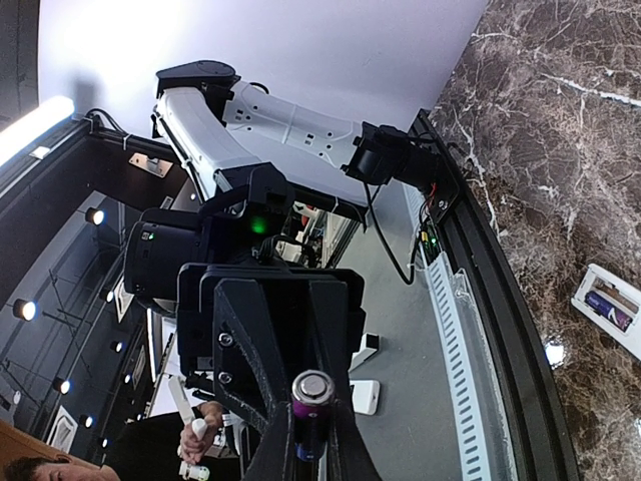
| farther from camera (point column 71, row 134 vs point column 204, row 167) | Point column 71, row 134 |
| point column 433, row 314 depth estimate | 16.5 in |
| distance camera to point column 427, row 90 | 24.6 in |
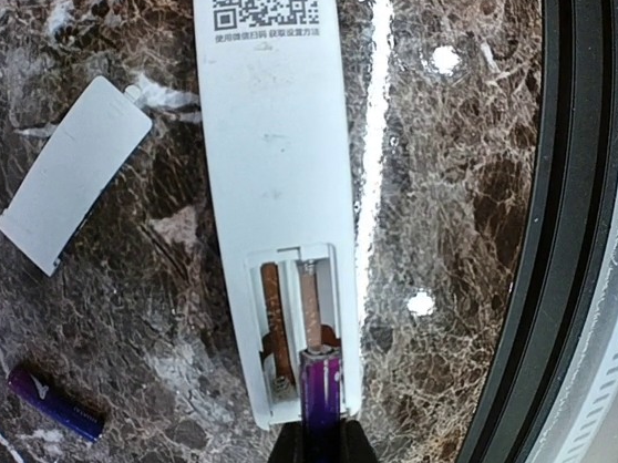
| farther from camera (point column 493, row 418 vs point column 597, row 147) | Point column 493, row 418 |
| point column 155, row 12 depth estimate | 3.7 in |
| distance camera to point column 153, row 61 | 3.8 in |
